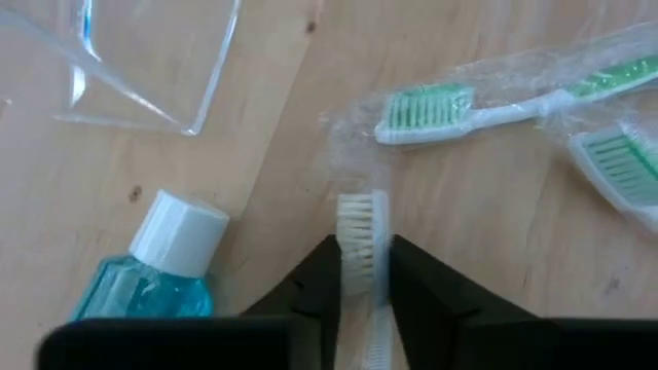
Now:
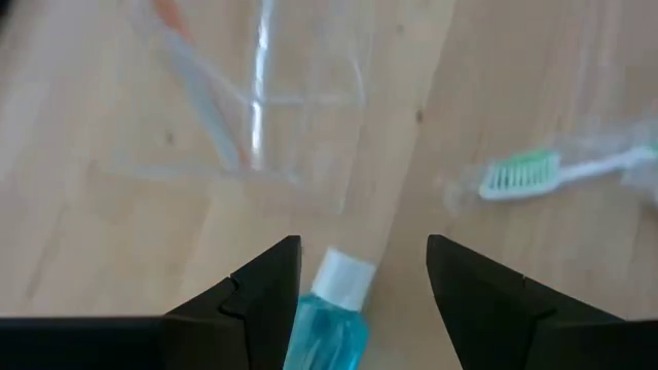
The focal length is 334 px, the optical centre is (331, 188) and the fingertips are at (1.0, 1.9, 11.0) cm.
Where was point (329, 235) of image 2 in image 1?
[170, 172]
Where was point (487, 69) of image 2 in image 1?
out of view
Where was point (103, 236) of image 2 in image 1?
out of view
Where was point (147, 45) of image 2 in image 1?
out of view
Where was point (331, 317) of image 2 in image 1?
[155, 285]
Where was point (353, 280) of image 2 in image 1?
[192, 238]
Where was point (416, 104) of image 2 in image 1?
[309, 10]
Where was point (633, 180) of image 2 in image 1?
[548, 132]
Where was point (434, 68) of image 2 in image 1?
out of view
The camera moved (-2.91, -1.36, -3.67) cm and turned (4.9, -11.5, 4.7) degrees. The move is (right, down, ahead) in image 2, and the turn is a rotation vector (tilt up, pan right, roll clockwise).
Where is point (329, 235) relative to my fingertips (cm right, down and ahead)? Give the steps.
Match in image 1: (170, 172)
Lens distortion: small
Corrected for the turn = (170, 172) rotated by (-4.9, 11.5, -4.7) degrees = (247, 210)
Disparity in x = 247 − 329 = -82 px
Pixels from centre = 247 − 331 = -84 px
Depth = (focal length × move right − pixels from centre × move ahead) ÷ disparity = (334 × (-2.91) − (-84) × (-3.67)) ÷ (-82) = (-971.94 − 308.28) ÷ (-82) = -1280.22 ÷ (-82) = 15.6 cm
Right of the camera = (x − centre x) × depth ÷ focal length = (329 − 331) × 15.6 ÷ 334 = -0.1 cm
Down from the camera = (y − centre y) × depth ÷ focal length = (235 − 188) × 15.6 ÷ 334 = 2.2 cm
From the fingertips = (right, down, depth) − fingertips = (-0.1, 2.2, 15.6) − (1.0, 1.9, 11.0) = (-1.1, 0.3, 4.6) cm
Between the fingers? no
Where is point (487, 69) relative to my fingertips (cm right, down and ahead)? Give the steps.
Match in image 1: out of view, so can't triangulate
Estimated depth ≈ 15.4 cm
Right of the camera = (x − centre x) × depth ÷ focal length = (487 − 331) × 15.4 ÷ 334 = 7.2 cm
Down from the camera = (y − centre y) × depth ÷ focal length = (69 − 188) × 15.4 ÷ 334 = -5.5 cm
From the fingertips = (right, down, depth) − fingertips = (7.2, -5.5, 15.4) − (1.0, 1.9, 11.0) = (6.2, -7.4, 4.4) cm
Between the fingers? no
